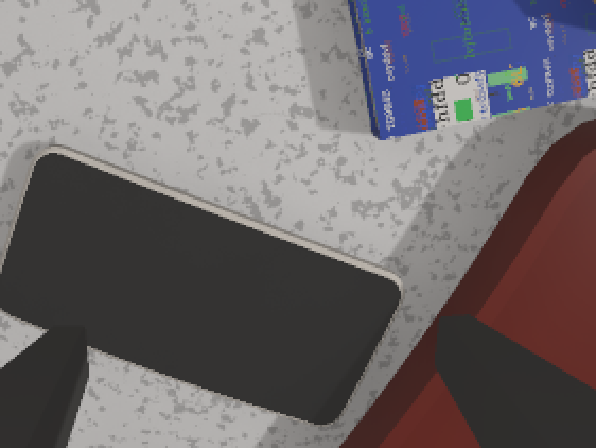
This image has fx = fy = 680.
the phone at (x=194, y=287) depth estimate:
252 mm
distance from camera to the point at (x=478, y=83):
235 mm
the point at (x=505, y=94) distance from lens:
237 mm
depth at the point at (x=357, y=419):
286 mm
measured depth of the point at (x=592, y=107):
258 mm
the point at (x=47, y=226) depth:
240 mm
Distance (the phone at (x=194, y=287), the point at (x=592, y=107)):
174 mm
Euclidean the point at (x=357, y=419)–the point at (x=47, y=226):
152 mm
